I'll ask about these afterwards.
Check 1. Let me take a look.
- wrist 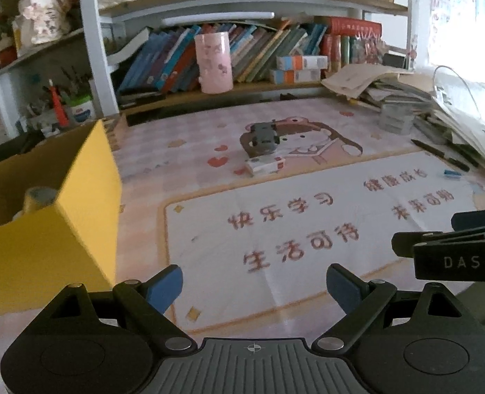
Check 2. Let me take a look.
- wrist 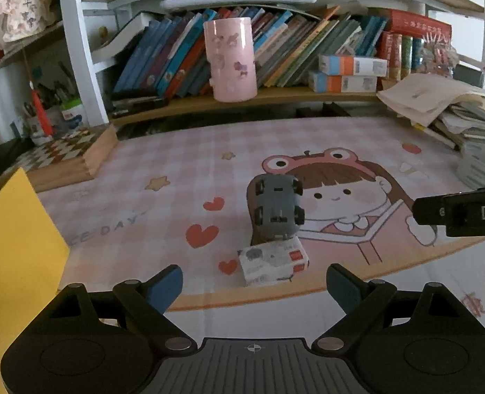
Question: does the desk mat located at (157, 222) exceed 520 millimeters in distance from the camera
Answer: No

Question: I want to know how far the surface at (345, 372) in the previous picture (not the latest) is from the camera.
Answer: Along the camera's viewing axis, the surface at (345, 372) in the previous picture (not the latest) is 46 millimeters out.

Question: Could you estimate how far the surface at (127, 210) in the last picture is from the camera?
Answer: The distance between the lens and the surface at (127, 210) in the last picture is 290 millimeters.

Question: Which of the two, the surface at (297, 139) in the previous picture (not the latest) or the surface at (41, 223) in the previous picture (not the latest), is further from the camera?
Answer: Of the surface at (297, 139) in the previous picture (not the latest) and the surface at (41, 223) in the previous picture (not the latest), the one with the larger depth is the surface at (297, 139) in the previous picture (not the latest).

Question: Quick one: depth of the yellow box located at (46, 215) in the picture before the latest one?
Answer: Looking through the camera, the yellow box located at (46, 215) in the picture before the latest one is about 153 millimeters away.

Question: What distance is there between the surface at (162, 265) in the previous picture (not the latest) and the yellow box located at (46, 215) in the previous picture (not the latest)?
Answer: A straight line from the surface at (162, 265) in the previous picture (not the latest) to the yellow box located at (46, 215) in the previous picture (not the latest) would be 127 millimeters long.

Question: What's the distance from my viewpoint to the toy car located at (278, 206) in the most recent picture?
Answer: The toy car located at (278, 206) in the most recent picture sits 208 millimeters from the camera.

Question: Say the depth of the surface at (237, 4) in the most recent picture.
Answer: Measured from the camera, the surface at (237, 4) in the most recent picture is 398 millimeters away.

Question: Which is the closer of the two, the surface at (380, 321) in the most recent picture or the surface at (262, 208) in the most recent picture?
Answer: In the depth comparison of the surface at (380, 321) in the most recent picture and the surface at (262, 208) in the most recent picture, the closer one is the surface at (380, 321) in the most recent picture.

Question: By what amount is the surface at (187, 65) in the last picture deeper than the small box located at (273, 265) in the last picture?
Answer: The range offset of the surface at (187, 65) in the last picture beyond the small box located at (273, 265) in the last picture is 266 millimeters.

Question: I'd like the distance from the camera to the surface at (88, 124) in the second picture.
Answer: The camera depth at the surface at (88, 124) in the second picture is 508 millimeters.

